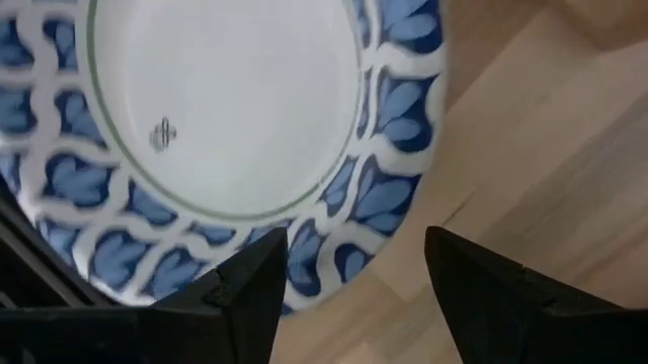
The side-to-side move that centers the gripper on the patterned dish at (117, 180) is eleven centimetres to the left.
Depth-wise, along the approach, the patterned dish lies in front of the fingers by five centimetres.
